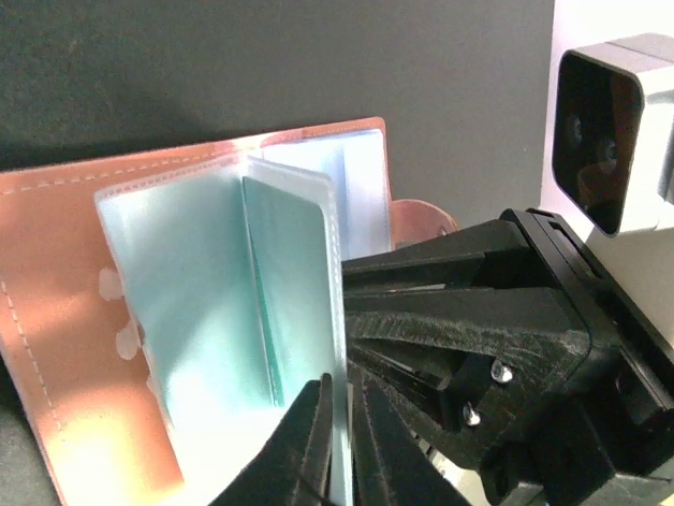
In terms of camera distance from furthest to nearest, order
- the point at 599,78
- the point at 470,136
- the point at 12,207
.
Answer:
1. the point at 470,136
2. the point at 599,78
3. the point at 12,207

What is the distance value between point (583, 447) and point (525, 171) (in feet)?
1.35

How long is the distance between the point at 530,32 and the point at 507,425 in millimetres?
408

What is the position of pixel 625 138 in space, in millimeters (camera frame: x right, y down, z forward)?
(67, -27, 96)

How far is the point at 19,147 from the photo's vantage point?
0.08 metres

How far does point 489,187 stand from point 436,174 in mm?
122

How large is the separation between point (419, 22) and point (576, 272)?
0.498 ft

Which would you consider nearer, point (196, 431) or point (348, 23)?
point (196, 431)

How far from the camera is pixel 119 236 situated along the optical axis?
3.98 inches

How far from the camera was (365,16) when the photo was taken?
6.81 inches

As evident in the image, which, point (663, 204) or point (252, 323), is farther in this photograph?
point (252, 323)

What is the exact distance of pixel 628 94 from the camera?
9.2 cm

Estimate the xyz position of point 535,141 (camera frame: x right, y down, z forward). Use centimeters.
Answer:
(22.9, -12.9, 48.6)

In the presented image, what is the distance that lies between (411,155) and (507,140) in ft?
0.66

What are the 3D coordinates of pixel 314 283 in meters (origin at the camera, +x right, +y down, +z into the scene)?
(-0.005, 0.007, 0.104)

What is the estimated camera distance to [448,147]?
0.873 ft

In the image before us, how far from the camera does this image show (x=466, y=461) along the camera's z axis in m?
0.14

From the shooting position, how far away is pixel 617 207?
0.10 m

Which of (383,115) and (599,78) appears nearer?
(599,78)

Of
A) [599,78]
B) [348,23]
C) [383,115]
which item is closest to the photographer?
[599,78]

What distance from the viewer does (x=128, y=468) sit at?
0.11m

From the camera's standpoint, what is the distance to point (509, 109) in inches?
14.73
